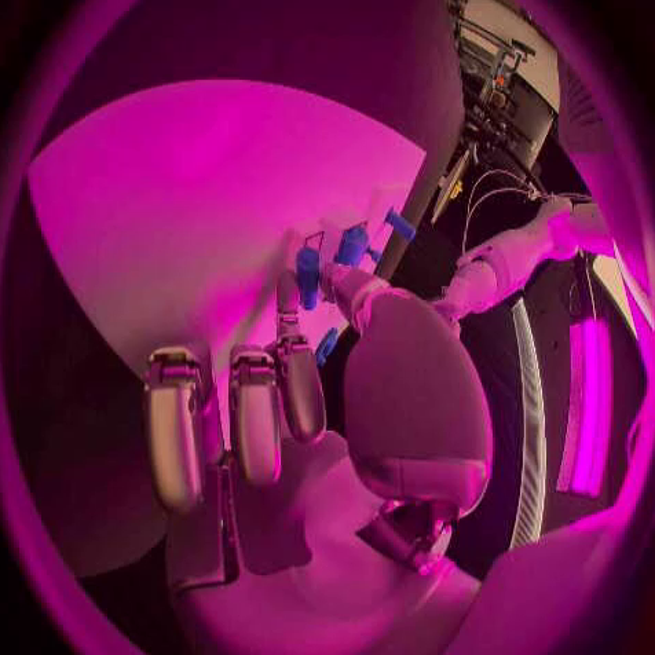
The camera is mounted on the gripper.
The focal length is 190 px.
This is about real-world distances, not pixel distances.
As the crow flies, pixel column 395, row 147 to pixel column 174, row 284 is 21.3 centimetres.
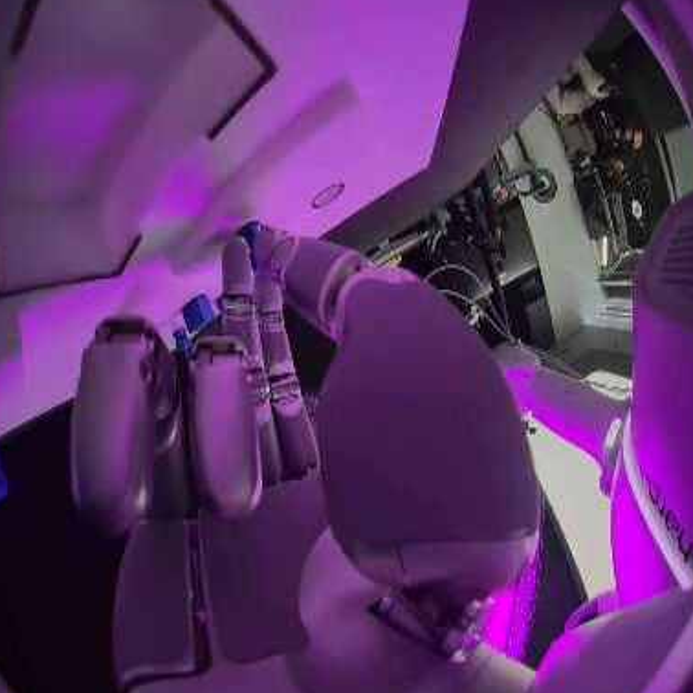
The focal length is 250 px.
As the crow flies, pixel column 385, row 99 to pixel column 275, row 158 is 5.3 centimetres.
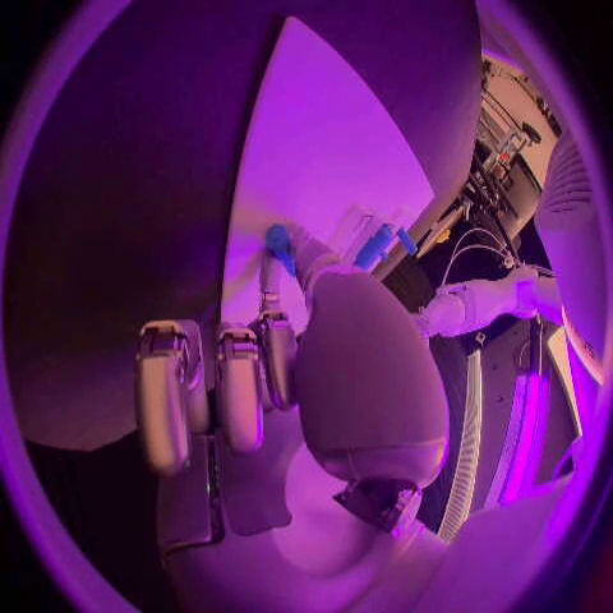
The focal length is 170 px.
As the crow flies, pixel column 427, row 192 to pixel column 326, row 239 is 23.0 centimetres.
